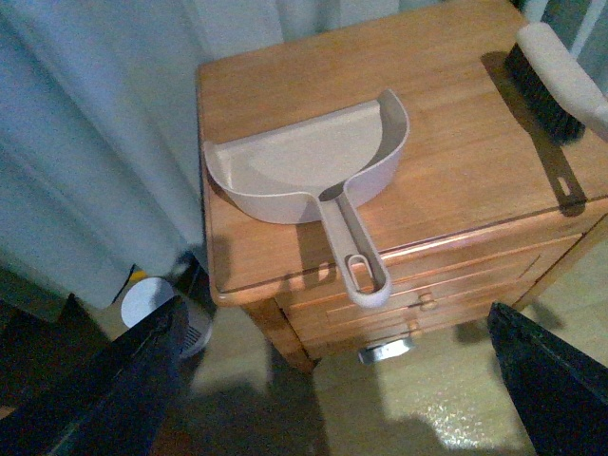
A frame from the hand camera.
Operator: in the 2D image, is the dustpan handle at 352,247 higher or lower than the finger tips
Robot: The dustpan handle at 352,247 is higher in the 2D image.
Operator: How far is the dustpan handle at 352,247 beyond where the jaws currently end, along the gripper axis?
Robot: Around 17.7cm to go.
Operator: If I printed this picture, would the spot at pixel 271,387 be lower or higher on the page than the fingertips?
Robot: In the picture, the spot at pixel 271,387 appears lower than the fingertips.
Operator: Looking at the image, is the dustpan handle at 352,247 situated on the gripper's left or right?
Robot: My answer: right.
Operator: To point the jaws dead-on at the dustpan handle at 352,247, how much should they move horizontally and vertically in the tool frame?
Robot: Move 3.1cm right and 9.1cm down.
